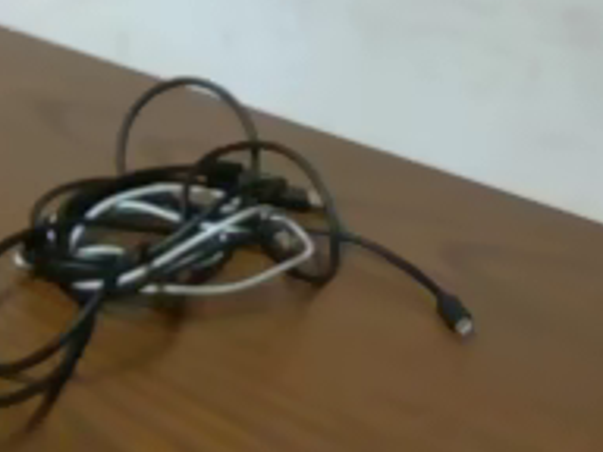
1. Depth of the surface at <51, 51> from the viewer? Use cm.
about 79.7 cm
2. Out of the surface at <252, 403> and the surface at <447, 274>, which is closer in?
the surface at <252, 403>
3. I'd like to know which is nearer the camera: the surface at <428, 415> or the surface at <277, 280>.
the surface at <428, 415>
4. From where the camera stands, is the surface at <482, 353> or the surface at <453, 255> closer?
the surface at <482, 353>
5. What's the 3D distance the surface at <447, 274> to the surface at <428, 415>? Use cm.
about 13.1 cm
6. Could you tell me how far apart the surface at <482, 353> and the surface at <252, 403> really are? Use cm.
about 11.6 cm
